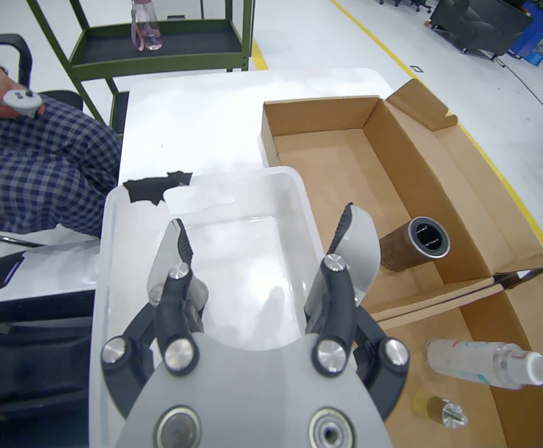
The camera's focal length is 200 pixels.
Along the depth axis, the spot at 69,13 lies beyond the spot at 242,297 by 158.4 cm.
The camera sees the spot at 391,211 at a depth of 31.5 cm.
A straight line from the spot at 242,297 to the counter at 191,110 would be 35.6 cm long.
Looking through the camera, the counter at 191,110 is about 39.4 cm away.
